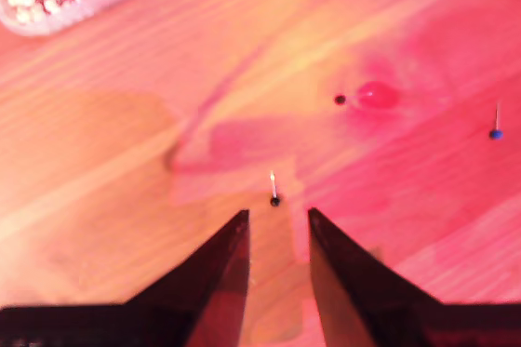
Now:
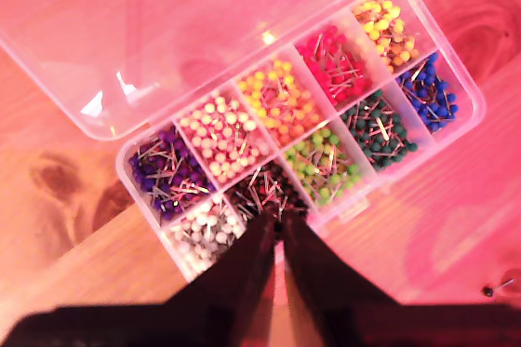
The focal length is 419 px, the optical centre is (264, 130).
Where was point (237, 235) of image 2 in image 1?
out of view
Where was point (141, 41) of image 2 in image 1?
out of view
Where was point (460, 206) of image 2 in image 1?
[327, 5]
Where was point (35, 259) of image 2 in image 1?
out of view
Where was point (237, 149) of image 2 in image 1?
out of view
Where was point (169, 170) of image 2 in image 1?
out of view
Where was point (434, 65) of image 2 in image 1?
out of view
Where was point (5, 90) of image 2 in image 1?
out of view
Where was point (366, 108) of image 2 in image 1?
out of view
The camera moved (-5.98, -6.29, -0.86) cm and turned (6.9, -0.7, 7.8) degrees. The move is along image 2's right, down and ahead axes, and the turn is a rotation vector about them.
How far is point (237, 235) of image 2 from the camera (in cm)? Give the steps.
Match in image 1: out of view, so can't triangulate
Depth by eye ≈ 15.4 cm
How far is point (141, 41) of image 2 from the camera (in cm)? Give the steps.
Match in image 1: out of view, so can't triangulate
Depth by eye ≈ 16.4 cm
